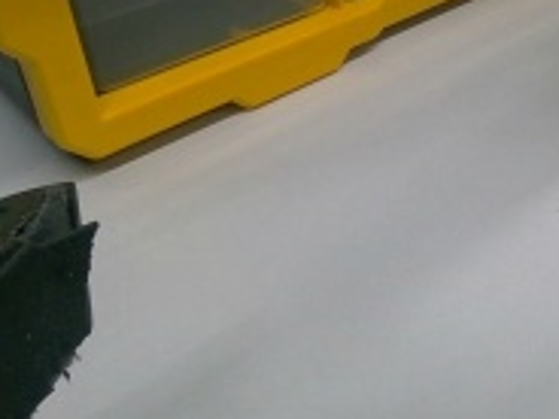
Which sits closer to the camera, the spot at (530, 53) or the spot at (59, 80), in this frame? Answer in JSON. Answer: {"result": "spot at (59, 80)"}
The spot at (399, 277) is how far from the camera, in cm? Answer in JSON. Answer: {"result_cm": 20.2}
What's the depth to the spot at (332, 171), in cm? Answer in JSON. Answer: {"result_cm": 24.6}
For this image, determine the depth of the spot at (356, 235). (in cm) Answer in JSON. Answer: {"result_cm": 21.9}
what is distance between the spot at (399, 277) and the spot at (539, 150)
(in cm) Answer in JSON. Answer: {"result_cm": 8.7}
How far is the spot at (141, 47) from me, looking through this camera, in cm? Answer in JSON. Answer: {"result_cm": 24.9}
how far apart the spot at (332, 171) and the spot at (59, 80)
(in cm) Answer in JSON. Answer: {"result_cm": 9.9}
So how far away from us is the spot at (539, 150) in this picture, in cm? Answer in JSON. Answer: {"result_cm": 24.3}
